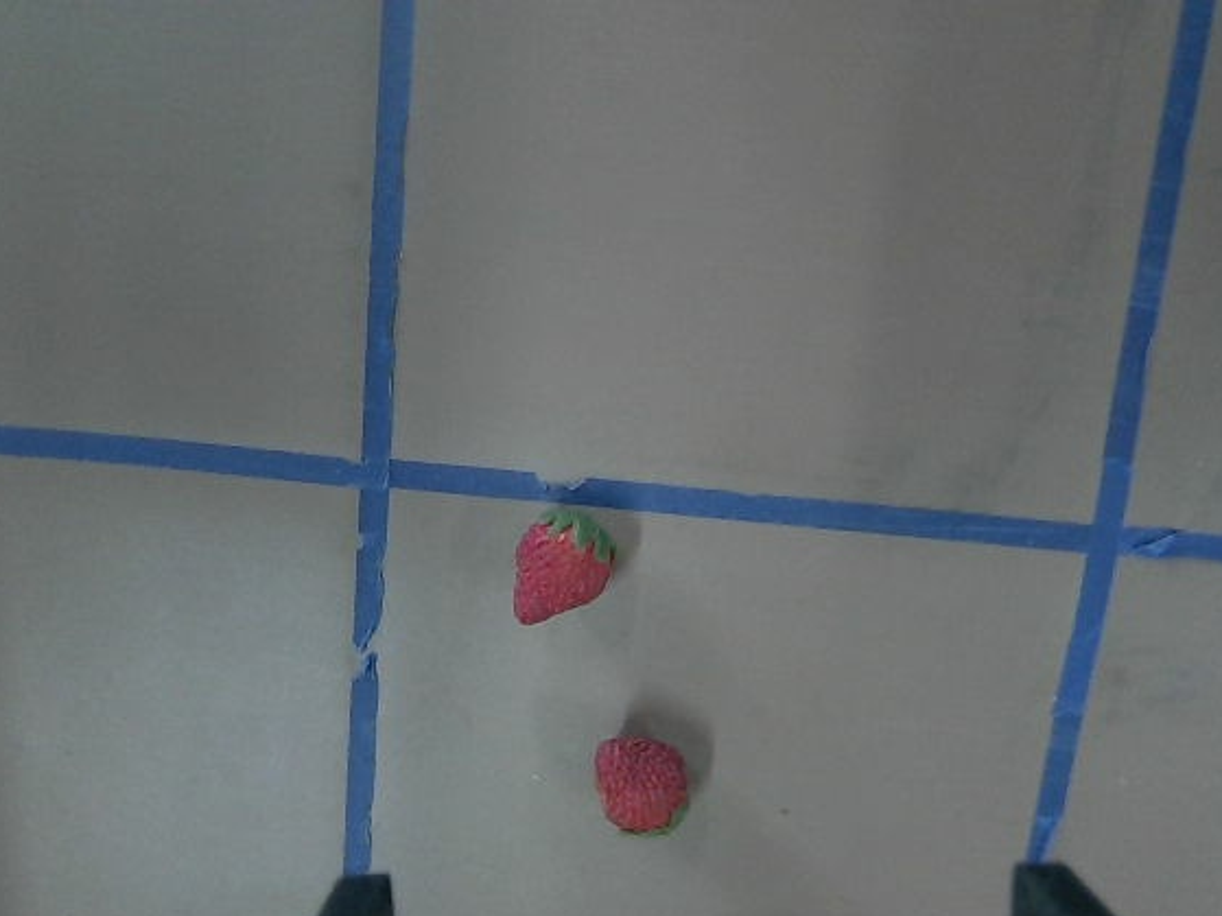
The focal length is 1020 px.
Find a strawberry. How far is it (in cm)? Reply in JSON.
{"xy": [565, 556], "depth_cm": 31.4}
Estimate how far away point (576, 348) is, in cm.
32.9
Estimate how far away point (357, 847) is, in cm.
36.7
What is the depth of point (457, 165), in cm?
31.8
